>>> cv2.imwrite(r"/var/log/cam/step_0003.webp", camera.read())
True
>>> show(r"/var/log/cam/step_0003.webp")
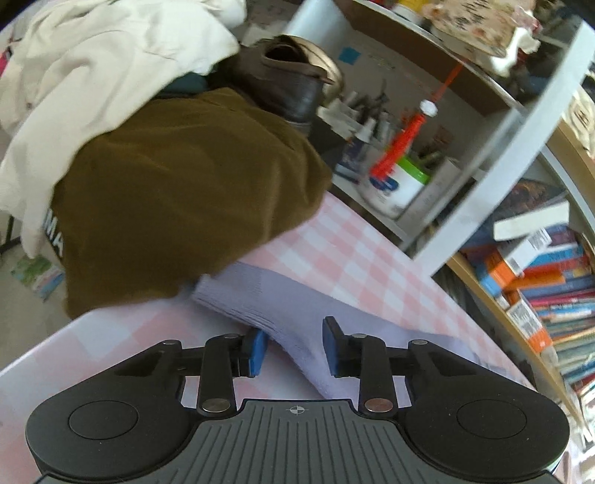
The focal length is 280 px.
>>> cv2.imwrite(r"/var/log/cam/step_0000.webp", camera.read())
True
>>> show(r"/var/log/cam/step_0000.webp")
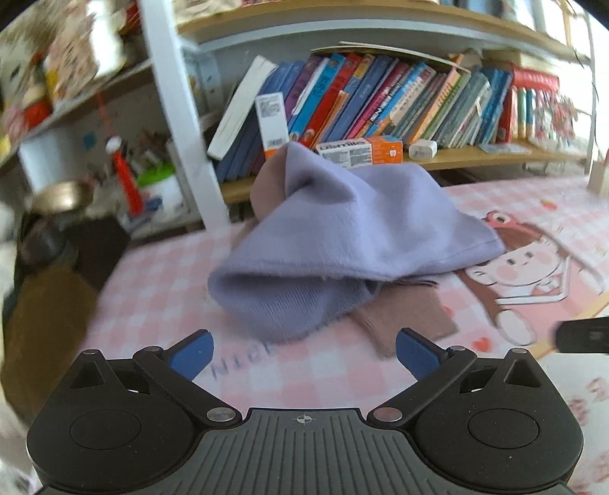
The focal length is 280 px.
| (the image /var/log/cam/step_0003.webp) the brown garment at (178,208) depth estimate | 14.1 centimetres |
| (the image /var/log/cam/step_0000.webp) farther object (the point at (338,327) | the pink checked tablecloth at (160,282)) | the pink checked tablecloth at (160,282) |
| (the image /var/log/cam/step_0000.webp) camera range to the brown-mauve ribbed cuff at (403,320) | 23.8 centimetres |
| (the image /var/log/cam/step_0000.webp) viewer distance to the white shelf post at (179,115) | 33.3 centimetres |
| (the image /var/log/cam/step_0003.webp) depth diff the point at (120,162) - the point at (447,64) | -22.8 centimetres |
